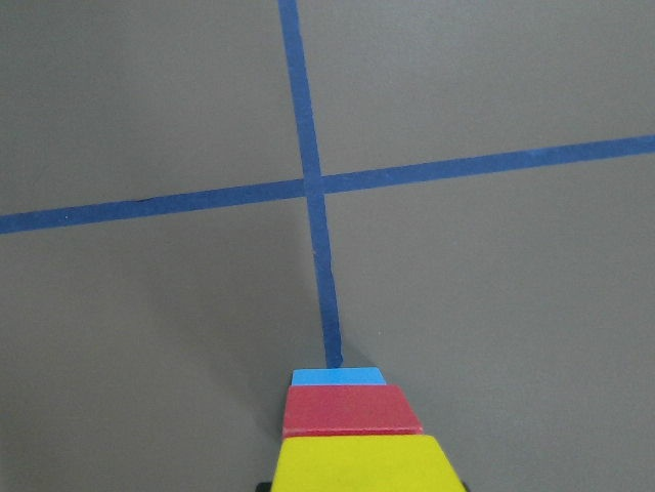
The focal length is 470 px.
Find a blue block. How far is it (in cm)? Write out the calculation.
Position in the image: (346, 374)
Edges: (293, 377), (382, 375)
Span in pixels = sqrt((382 - 293)**2 + (377 - 375)**2) = 89 px
True span ~ 4.7 cm
Distance = focal length * true span / span in pixels = 470 * 4.7 / 89 = 24.8 cm
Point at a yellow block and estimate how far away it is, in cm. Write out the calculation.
Position in the image: (335, 463)
Edges: (277, 463), (449, 463)
Span in pixels = 449 - 277 = 172 px
True span ~ 5.2 cm
Distance = focal length * true span / span in pixels = 470 * 5.2 / 172 = 14.2 cm
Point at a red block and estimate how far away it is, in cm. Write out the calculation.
Position in the image: (349, 409)
Edges: (285, 411), (411, 408)
Span in pixels = sqrt((411 - 285)**2 + (411 - 408)**2) = 126 px
True span ~ 5.1 cm
Distance = focal length * true span / span in pixels = 470 * 5.1 / 126 = 19.0 cm
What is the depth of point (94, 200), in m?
0.258
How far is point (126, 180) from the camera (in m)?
0.259
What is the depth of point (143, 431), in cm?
26.4
